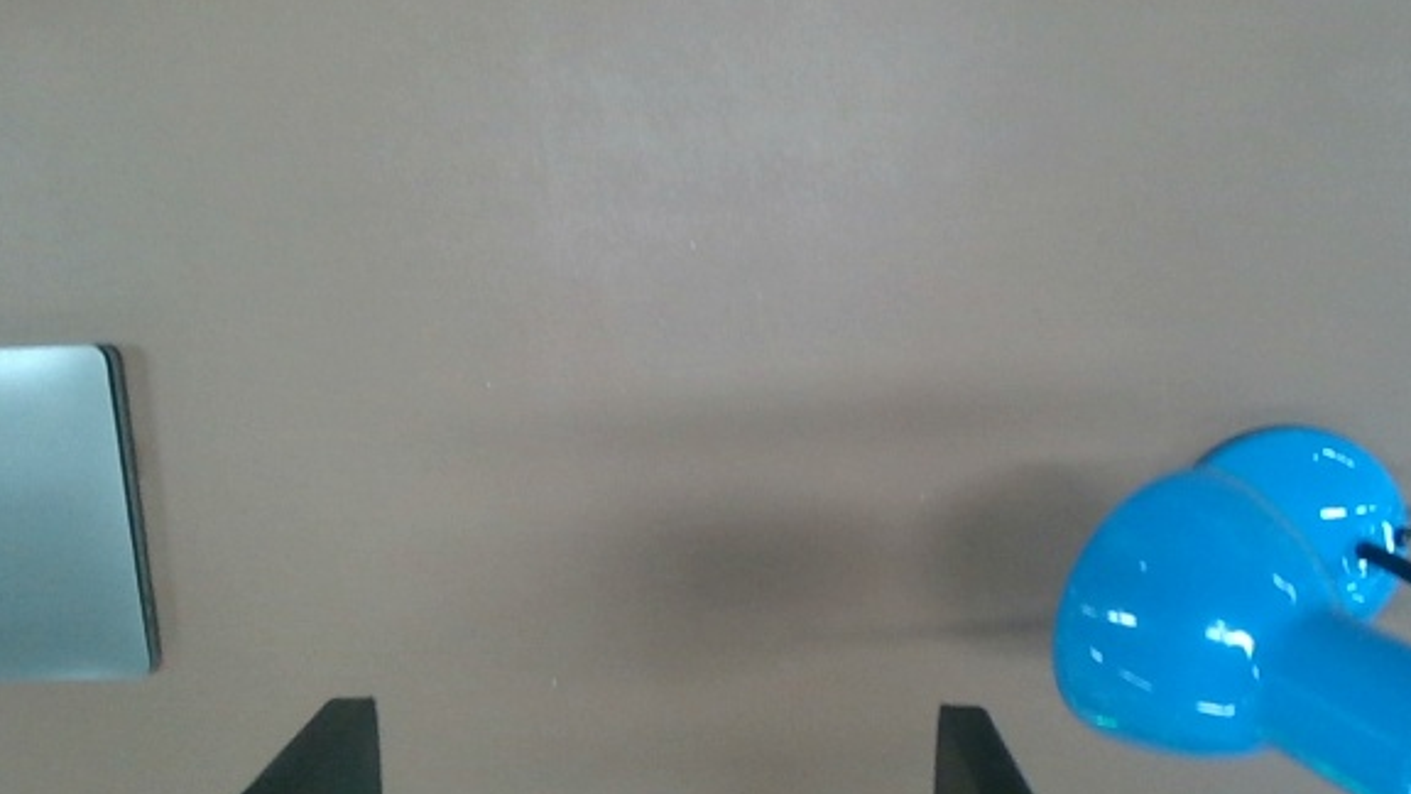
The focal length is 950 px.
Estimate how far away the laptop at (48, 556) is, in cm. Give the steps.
Physical span: about 21.4 cm
Edge pixels: (43, 347), (51, 681)
Span in the image = sqrt((51 - 43)^2 + (681 - 347)^2) = 334 px
Distance = focal length * physical span / span in the image = 950 * 21.4 / 334 = 60.9 cm
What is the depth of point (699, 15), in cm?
53.7
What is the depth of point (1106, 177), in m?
0.541
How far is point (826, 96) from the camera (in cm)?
54.0
